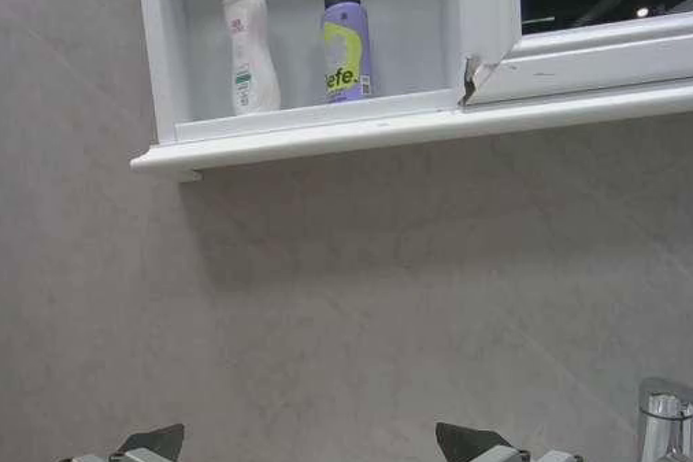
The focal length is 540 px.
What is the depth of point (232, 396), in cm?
63.5
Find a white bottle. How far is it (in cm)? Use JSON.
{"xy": [255, 77], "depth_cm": 50.5}
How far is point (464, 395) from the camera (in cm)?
60.0
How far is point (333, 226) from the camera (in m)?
0.590
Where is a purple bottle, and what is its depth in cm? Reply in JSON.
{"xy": [345, 22], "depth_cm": 49.0}
